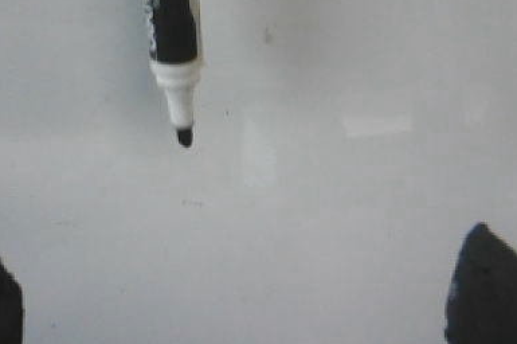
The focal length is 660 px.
Q1. i'm wondering: would 6.6 centimeters forward take the fingertips past the whiteboard at (435, 40)? True or false?
A1. False

Q2. Which horizontal direction, as seen in the wrist camera image, should the whiteboard at (435, 40) be moved so it's aligned with the gripper?
A2. left

Q3. Should the gripper be moved down or up in the picture so that it moves away from the whiteboard at (435, 40)?
A3. down

